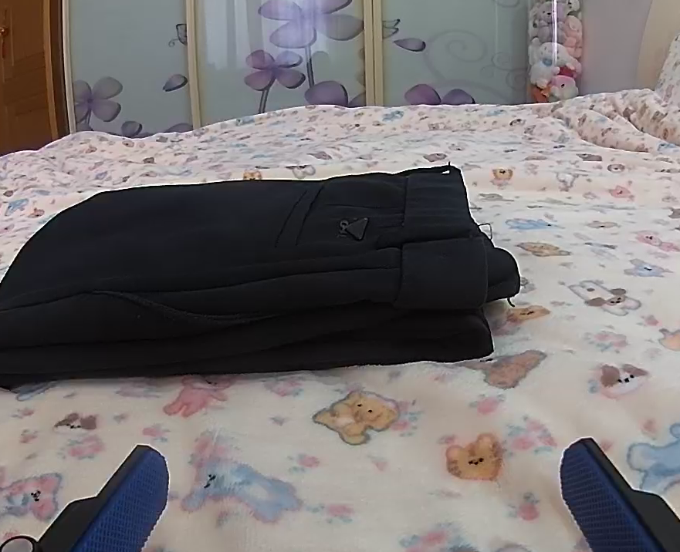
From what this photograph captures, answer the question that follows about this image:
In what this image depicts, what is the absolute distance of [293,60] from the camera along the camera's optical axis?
2.04 m

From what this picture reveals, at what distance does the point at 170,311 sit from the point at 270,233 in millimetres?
89

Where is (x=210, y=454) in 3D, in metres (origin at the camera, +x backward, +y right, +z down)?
(-0.159, -0.047, 0.063)

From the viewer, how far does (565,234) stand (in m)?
0.36

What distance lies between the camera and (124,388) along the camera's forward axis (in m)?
0.20

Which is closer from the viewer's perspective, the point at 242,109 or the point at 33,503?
the point at 33,503

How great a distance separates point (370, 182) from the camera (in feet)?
1.10

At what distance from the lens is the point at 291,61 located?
203.8cm

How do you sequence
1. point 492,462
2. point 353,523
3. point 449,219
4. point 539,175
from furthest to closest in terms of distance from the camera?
point 539,175, point 449,219, point 492,462, point 353,523

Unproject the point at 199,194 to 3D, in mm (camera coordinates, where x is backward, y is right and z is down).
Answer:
(-345, -105, -62)

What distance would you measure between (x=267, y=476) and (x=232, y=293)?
0.293 feet

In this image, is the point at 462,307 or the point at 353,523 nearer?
the point at 353,523

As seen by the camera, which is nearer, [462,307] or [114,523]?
[114,523]

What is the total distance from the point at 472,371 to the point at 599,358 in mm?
58

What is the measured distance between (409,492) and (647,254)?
0.29m

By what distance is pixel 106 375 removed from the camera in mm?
214

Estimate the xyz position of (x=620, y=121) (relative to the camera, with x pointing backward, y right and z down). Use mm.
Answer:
(-903, 625, -362)

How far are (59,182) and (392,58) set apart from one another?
170.3 centimetres

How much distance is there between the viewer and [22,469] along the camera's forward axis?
146 mm

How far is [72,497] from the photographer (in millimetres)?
133

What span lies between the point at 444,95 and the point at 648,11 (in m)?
1.05

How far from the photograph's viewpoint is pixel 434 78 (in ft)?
6.77

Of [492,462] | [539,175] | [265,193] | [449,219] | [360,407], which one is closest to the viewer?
[492,462]
